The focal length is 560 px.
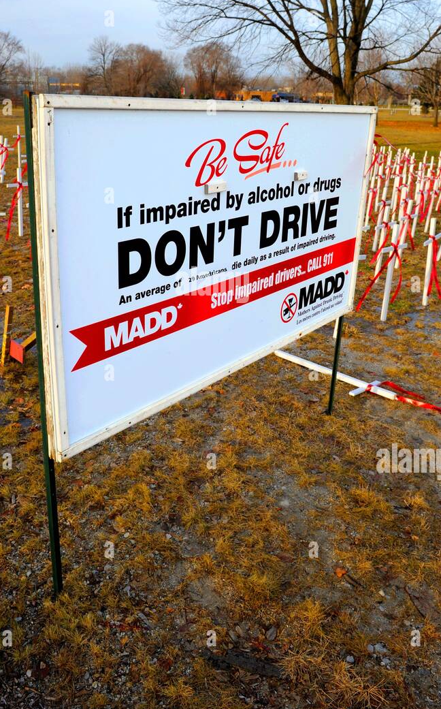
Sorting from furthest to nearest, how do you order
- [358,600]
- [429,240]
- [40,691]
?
[429,240] > [358,600] > [40,691]

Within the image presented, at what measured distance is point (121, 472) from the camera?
408cm

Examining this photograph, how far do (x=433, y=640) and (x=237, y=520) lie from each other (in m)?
1.27

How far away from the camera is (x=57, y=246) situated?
230 cm

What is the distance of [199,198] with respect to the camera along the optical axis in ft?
9.75

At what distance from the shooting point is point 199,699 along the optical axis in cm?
262

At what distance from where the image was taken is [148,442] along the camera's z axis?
449cm

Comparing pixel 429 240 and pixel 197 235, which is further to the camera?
pixel 429 240

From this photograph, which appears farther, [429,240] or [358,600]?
[429,240]

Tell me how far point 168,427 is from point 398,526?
6.33 ft

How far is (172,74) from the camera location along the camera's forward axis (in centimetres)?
2432

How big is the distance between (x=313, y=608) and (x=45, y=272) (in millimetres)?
2211

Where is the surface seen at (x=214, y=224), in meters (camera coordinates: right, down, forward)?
(-0.04, -0.73, 3.13)

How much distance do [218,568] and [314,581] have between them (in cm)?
55

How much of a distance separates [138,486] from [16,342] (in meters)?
2.32

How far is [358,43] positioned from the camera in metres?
17.9

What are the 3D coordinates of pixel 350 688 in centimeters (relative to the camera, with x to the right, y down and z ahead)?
(60, 153, 271)

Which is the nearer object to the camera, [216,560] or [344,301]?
[216,560]

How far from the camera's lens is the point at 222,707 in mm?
2600

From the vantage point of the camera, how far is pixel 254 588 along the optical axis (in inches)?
126

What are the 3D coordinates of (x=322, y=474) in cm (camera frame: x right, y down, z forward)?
(75, 87, 420)

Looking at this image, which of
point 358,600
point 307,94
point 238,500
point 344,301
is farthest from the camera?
point 307,94

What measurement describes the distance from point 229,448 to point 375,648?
5.96 ft
